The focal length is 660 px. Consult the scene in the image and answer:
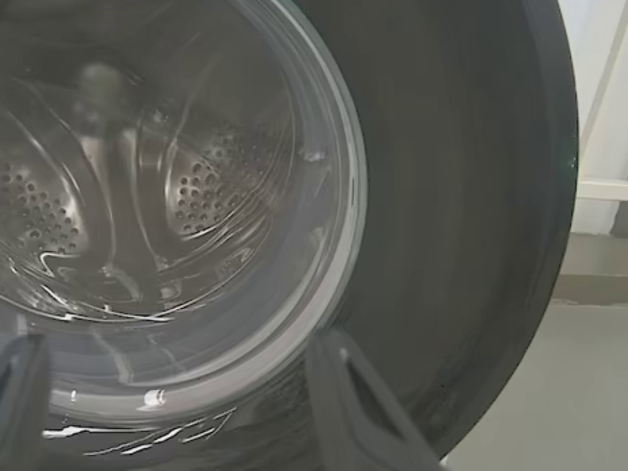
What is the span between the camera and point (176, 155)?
43.0cm

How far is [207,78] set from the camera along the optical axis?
404mm

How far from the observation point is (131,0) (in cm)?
37.0

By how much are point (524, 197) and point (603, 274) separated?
1323mm

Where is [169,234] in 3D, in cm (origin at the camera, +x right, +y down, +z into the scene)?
(-9.9, -0.1, 44.9)

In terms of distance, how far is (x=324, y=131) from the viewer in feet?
1.322

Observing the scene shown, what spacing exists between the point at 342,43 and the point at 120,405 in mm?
273

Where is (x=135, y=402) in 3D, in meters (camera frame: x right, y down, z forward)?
(-0.121, 0.116, 0.440)

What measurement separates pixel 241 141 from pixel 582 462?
2.553ft

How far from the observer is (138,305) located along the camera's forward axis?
0.460 meters

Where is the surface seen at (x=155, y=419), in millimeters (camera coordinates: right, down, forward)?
(-105, 125, 435)

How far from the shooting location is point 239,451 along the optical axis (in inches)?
17.26

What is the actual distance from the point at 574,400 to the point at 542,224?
853 mm

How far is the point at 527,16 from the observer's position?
31.8 cm

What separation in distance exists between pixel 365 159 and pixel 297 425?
181mm

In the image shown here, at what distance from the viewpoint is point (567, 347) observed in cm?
127.0

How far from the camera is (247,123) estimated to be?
0.418 metres

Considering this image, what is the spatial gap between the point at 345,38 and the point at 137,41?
12.4 cm
